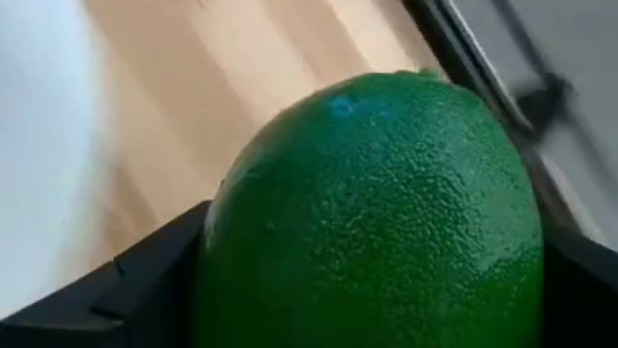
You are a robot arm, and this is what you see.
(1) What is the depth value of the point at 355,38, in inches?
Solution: 12.7 in
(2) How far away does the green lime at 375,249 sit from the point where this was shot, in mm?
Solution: 67 mm
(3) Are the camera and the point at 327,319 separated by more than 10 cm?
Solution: No
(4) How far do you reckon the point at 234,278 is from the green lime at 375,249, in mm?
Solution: 21 mm
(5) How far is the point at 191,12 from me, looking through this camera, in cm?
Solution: 28.6 cm
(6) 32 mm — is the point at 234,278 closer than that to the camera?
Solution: No
